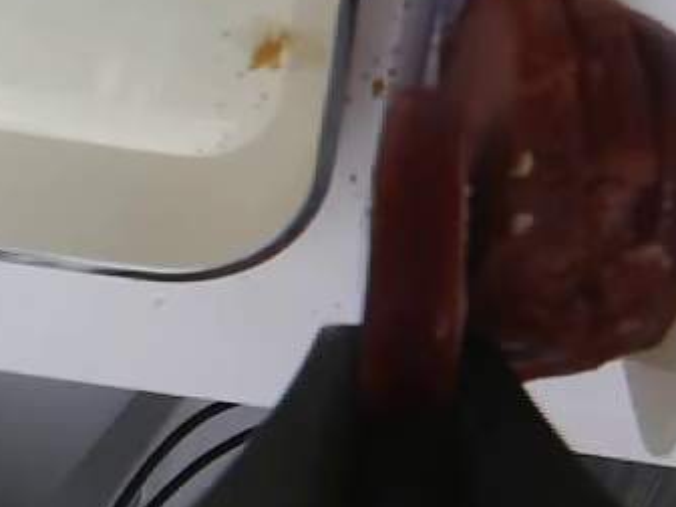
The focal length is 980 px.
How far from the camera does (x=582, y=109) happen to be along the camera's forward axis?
0.12 meters

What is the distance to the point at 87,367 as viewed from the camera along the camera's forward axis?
23.8 centimetres

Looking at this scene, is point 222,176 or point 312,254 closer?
point 222,176

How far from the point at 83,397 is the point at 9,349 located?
0.768ft

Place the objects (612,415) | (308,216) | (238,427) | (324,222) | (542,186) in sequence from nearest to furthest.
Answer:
(542,186) → (308,216) → (324,222) → (612,415) → (238,427)

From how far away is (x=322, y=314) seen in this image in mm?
222

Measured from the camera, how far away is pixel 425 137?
0.299 feet

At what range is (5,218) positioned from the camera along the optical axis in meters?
0.18

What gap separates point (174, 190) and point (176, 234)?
1.0 centimetres

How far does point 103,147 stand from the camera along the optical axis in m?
0.19

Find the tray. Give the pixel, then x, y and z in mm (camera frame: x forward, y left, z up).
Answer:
(345, 67), at (156, -1, 30)

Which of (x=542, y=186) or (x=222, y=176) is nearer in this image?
(x=542, y=186)

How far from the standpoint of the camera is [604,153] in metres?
0.12

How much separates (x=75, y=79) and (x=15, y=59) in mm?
11

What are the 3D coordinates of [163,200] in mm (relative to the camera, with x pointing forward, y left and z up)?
(188, 33, 10)

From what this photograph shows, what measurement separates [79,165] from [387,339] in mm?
115

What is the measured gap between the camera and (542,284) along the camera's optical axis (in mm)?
120

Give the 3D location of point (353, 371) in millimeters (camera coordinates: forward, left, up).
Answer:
(105, -2, -12)
